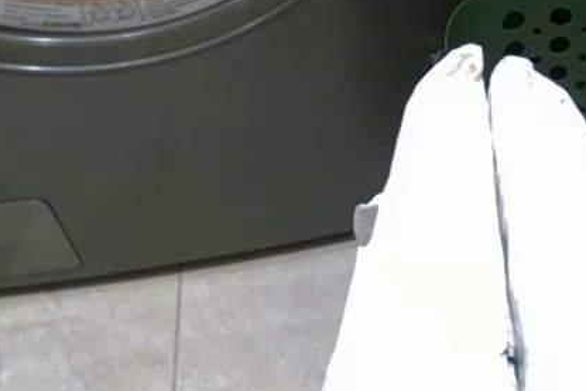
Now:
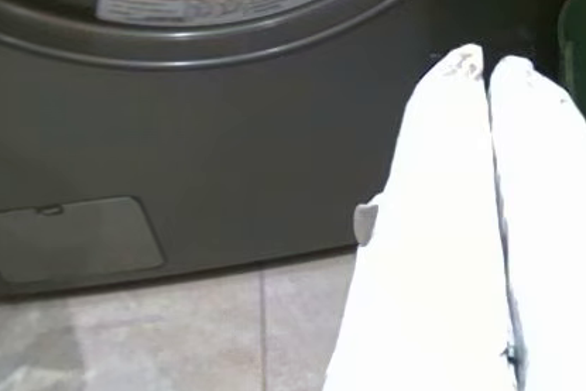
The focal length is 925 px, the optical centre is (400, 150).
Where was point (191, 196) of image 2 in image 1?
[100, 199]
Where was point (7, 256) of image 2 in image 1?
out of view
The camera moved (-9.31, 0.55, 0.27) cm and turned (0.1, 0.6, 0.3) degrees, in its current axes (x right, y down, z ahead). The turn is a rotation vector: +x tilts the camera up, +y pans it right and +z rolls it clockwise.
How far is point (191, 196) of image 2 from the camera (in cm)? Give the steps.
Same point in image 1: (100, 199)
Lens distortion: small
Without the rotation = (100, 199) rotated by (-0.1, -0.6, -0.3) degrees = (89, 202)
Disparity in x = 89 − 191 = -102 px
Pixels from centre = 89 − 400 = -311 px
Depth = (focal length × move right − pixels from centre × move ahead) ÷ disparity = (925 × (-9.31) − (-311) × 0.27) ÷ (-102) = (-8611.75 − (-83.97)) ÷ (-102) = -8527.78 ÷ (-102) = 83.6 cm
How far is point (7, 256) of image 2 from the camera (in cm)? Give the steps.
Same point in image 1: out of view, so can't triangulate
Estimated depth ≈ 86.4 cm
